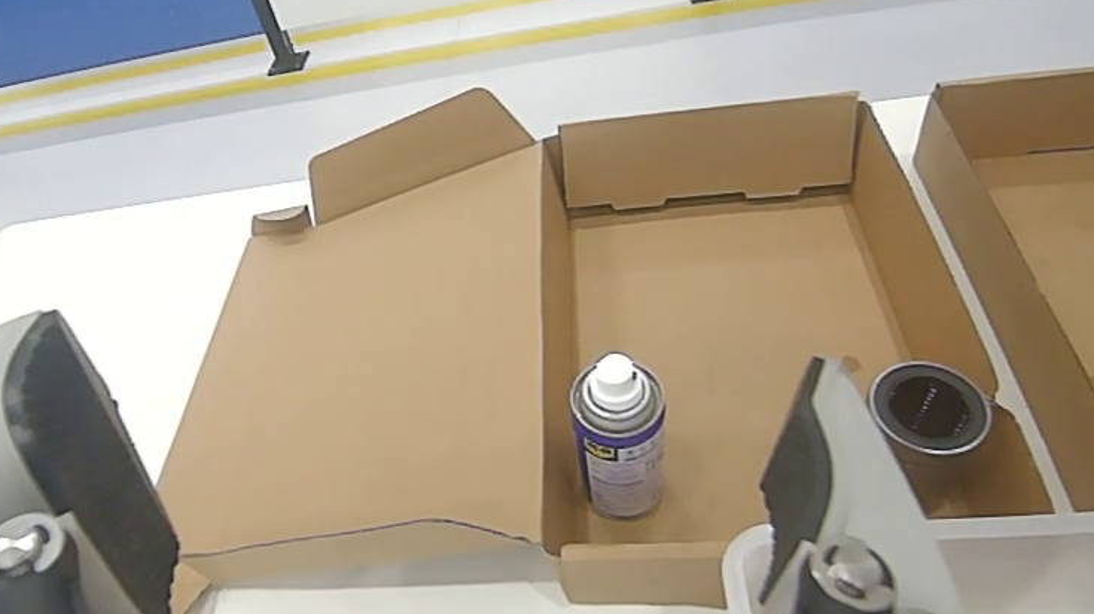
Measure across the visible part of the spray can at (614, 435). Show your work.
Actual size ≈ 4.0 cm
Endpoints: (575, 435), (661, 435)
Size in the image = 661 − 575 = 86 px
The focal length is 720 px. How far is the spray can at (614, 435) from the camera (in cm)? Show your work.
Depth = focal length × actual size / size in the image = 720 × 4.0 / 86 = 33.5 cm
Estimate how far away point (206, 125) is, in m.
2.34
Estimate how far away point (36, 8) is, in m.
2.52
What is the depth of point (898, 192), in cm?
42.9
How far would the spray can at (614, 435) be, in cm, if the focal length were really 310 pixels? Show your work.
Depth = focal length × actual size / size in the image = 310 × 4.0 / 86 = 14.4 cm
